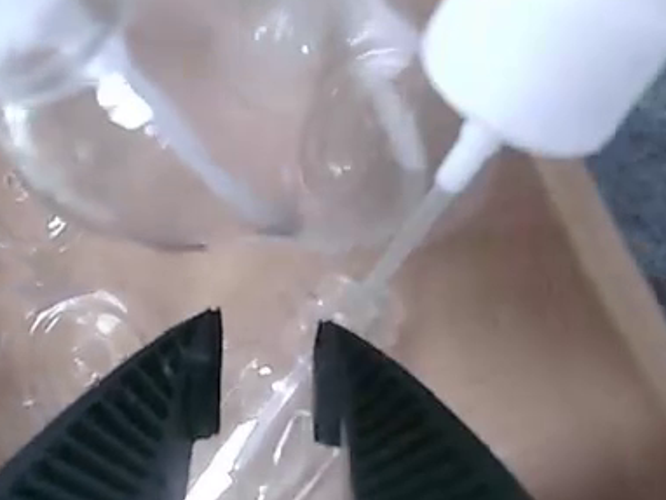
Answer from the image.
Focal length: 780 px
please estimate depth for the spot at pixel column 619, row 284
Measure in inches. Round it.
5
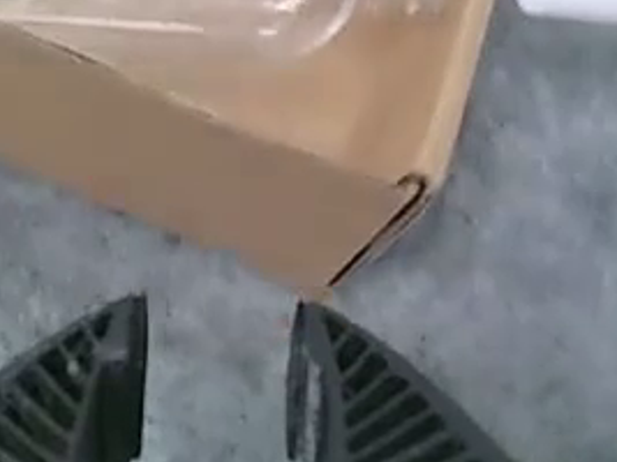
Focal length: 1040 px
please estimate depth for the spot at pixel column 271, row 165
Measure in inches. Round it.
7
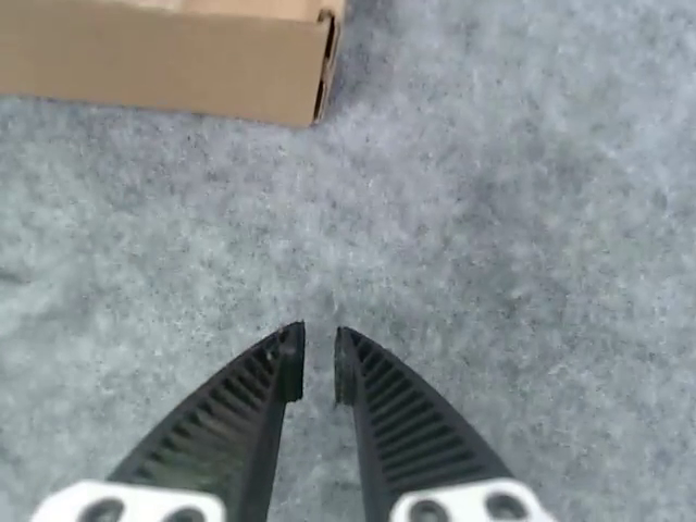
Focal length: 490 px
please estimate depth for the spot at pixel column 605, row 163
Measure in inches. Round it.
7
